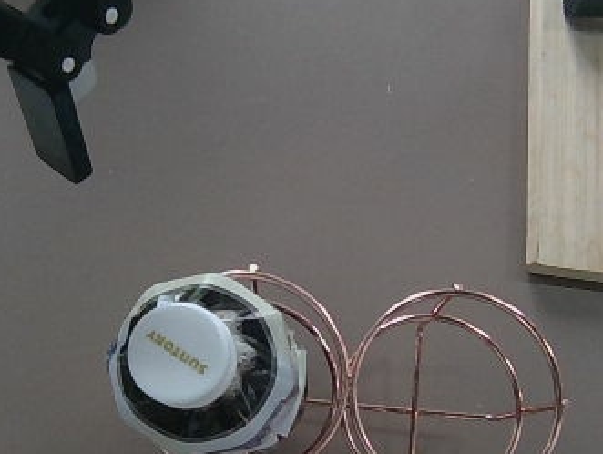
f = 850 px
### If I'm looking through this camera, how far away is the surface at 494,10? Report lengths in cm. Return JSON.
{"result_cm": 57.4}

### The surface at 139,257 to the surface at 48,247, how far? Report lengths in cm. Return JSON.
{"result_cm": 5.2}

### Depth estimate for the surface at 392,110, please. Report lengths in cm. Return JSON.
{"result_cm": 53.9}

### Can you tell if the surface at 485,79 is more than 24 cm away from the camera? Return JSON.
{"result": true}

